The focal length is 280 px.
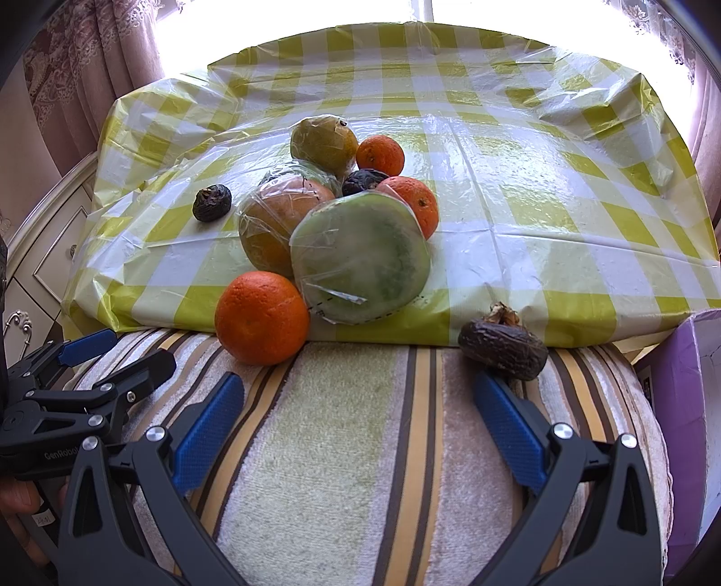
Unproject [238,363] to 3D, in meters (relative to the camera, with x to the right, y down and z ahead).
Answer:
(-0.061, 0.033, 0.128)

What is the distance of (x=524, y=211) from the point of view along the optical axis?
6.89 inches

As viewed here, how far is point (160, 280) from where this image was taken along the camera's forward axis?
0.18m

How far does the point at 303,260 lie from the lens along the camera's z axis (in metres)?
0.12

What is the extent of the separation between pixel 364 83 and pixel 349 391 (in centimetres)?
55.2

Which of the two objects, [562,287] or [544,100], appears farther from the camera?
[544,100]

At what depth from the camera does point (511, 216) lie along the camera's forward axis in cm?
17.2

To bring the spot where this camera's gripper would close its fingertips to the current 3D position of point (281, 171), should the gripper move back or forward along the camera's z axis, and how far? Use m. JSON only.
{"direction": "forward", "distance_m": 0.045}

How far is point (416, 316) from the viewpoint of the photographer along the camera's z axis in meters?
0.14

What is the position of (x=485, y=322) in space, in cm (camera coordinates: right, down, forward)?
(5.3, 1.1, 10.8)

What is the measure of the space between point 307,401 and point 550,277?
0.15 m

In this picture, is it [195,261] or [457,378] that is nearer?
[457,378]

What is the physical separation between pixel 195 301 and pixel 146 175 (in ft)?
1.25

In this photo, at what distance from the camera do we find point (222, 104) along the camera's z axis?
42.4cm

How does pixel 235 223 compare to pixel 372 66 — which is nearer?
pixel 235 223

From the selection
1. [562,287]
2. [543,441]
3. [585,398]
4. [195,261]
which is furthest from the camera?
[195,261]

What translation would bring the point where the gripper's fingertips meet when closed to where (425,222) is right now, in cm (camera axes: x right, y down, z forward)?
(3.4, -7.6, 1.3)

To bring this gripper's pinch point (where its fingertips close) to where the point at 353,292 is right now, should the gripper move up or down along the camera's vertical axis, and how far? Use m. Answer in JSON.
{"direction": "up", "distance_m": 0.038}

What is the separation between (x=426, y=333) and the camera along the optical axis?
132mm

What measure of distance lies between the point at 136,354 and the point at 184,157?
1.224 ft

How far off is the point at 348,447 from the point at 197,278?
0.522 feet

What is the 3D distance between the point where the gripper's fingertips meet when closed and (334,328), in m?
0.03

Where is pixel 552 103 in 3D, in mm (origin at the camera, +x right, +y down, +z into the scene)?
(321, -321, 292)

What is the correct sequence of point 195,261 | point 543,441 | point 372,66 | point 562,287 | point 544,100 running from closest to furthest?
point 543,441, point 562,287, point 195,261, point 544,100, point 372,66

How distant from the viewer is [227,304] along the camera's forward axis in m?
0.11

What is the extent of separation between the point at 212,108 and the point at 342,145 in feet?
1.47

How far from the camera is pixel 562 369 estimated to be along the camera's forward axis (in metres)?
0.11
